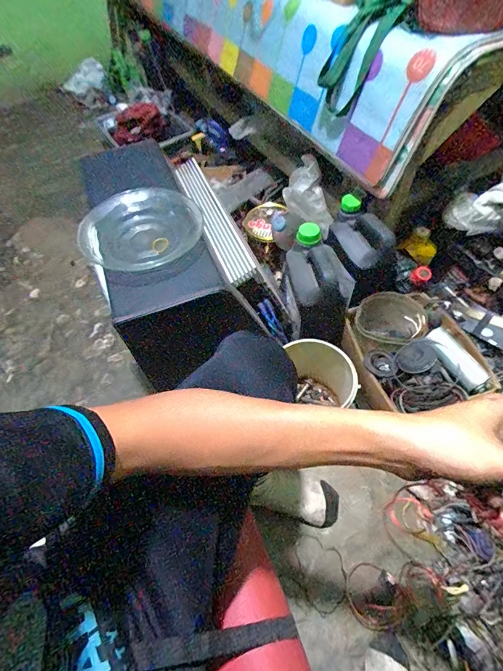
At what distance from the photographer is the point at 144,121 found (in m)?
1.398

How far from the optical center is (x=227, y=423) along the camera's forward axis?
0.300 m

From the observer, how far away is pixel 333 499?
28.75 inches

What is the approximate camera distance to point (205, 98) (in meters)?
1.279

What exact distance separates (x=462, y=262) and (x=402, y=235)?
16.5cm

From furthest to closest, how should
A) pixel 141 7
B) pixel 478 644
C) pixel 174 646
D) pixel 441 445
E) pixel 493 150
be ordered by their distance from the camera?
pixel 141 7
pixel 493 150
pixel 478 644
pixel 174 646
pixel 441 445

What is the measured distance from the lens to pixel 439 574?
64.0 centimetres

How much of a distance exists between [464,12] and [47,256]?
1.262 metres

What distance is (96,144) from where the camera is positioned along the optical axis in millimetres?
1527

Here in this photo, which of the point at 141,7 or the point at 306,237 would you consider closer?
the point at 306,237

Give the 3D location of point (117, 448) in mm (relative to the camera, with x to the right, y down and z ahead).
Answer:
(-118, 99, 303)

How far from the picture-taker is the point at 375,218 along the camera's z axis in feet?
2.500

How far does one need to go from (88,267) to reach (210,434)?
105.2 centimetres

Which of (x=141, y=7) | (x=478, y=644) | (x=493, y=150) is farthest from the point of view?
(x=141, y=7)

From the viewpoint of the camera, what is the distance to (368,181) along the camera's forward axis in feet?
2.268

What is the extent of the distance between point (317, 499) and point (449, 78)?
0.780m

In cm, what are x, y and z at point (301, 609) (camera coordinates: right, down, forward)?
(9.2, 50.3, 63.5)

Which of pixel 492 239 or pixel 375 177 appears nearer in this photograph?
pixel 375 177

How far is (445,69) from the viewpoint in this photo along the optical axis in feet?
1.793

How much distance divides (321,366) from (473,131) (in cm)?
56.4

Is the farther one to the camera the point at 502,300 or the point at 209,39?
the point at 209,39

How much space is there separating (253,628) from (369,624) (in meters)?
0.292

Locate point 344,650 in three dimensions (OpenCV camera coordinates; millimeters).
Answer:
(161, 545, 597)
